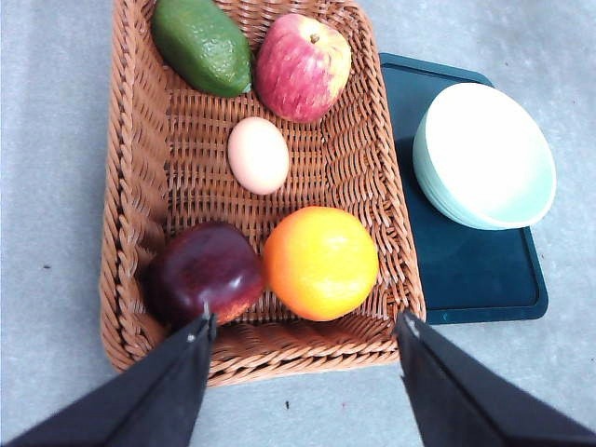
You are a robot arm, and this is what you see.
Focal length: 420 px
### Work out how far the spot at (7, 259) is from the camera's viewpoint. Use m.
0.26 m

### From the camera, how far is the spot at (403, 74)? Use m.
0.44 m

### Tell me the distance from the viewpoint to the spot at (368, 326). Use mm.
295 mm

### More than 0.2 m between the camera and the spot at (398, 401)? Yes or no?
Yes

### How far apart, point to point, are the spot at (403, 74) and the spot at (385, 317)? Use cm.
27 cm

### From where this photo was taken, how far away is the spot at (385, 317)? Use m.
0.30 m

